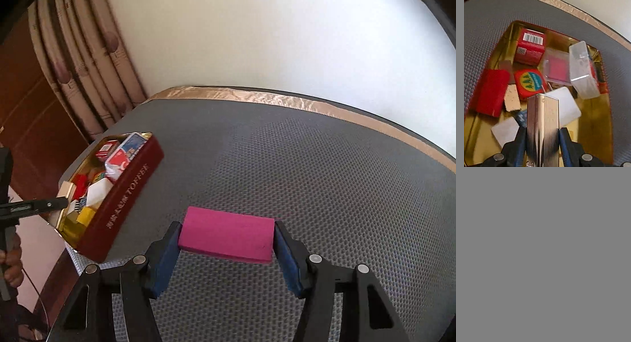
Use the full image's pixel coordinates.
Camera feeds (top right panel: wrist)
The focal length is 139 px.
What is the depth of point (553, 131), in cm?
11.0
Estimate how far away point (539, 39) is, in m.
0.218
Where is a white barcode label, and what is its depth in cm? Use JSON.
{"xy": [533, 38], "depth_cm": 21.3}
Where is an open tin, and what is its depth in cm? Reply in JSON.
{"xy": [590, 118], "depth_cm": 22.4}
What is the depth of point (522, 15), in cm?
33.3
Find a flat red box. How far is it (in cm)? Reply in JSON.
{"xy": [491, 94], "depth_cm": 17.3}
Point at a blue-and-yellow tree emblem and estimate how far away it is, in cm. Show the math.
Pixel: (530, 82)
Edge pixels: (520, 81), (541, 81)
Size in the image = 541 - 520 = 21 px
Real size: about 3.3 cm
Distance from the camera = focal length * real size / size in the image = 139 * 3.3 / 21 = 21.8 cm
